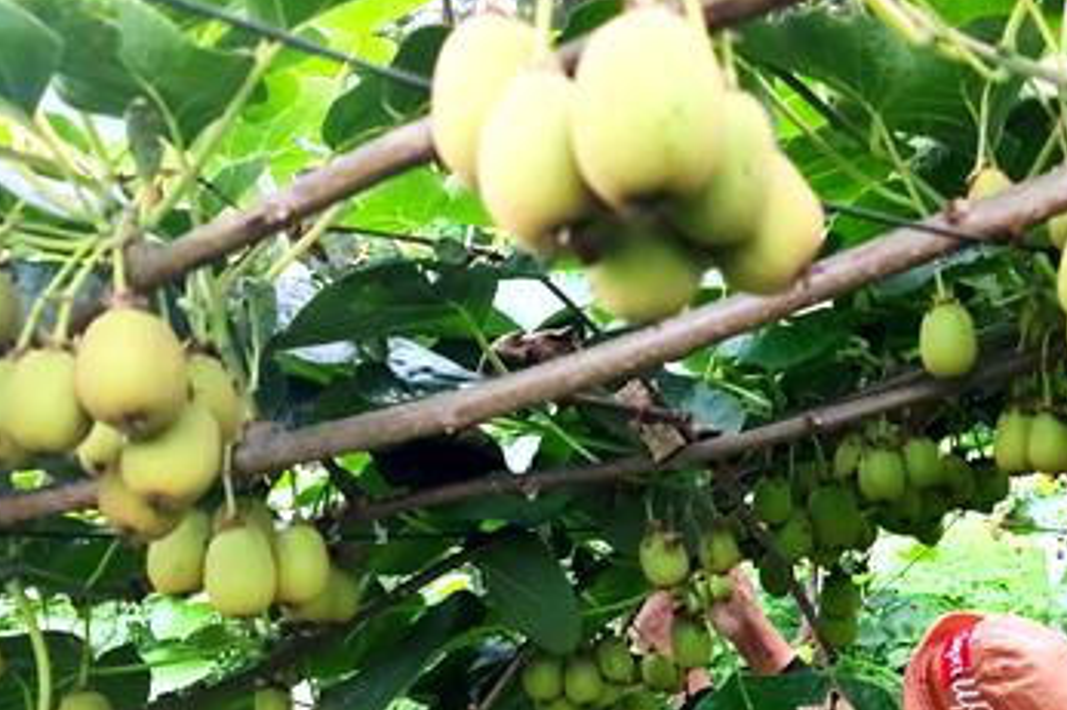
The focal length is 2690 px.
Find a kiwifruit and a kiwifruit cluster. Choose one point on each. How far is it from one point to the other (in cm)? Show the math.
Kiwifruit: at (647, 109), depth ≈ 88.4 cm
Kiwifruit cluster: at (625, 158), depth ≈ 88.7 cm
Offset across the image ≈ 1.7 cm
Depth offset = 88.7 - 88.4 = 0.3 cm
Distance = sqrt(offset across the image^2 + depth offset^2) = sqrt(1.7^2 + 0.3^2) = 1.7 cm
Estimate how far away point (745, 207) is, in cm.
92.0
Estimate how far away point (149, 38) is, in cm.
115.2
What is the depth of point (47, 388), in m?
1.147
